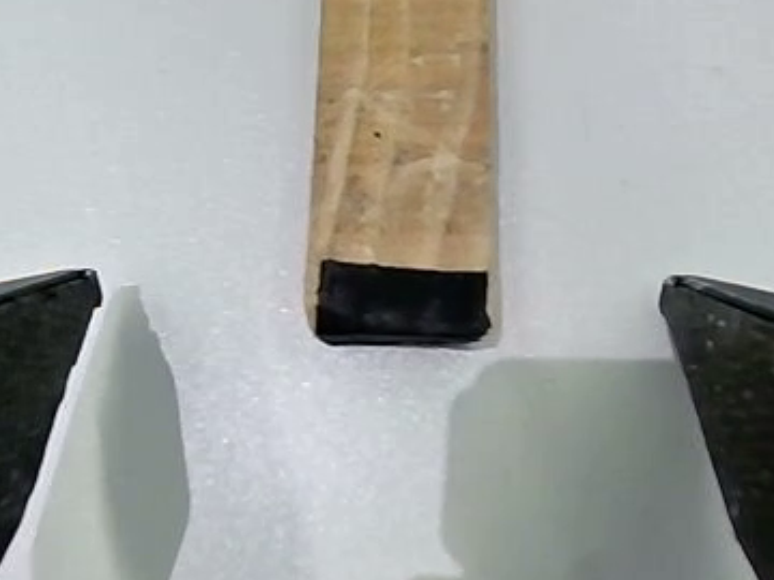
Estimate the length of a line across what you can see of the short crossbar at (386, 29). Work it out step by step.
True span: about 3.0 cm
Endpoints: (321, 29), (493, 29)
Span in pixels = 493 - 321 = 172 px
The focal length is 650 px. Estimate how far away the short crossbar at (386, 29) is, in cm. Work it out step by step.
Depth = focal length * true span / span in pixels = 650 * 3.0 / 172 = 11.3 cm
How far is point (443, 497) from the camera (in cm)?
10.1
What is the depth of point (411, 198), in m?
0.10
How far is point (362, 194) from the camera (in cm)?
10.3
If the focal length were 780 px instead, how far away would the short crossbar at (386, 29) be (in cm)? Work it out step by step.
Depth = focal length * true span / span in pixels = 780 * 3.0 / 172 = 13.6 cm
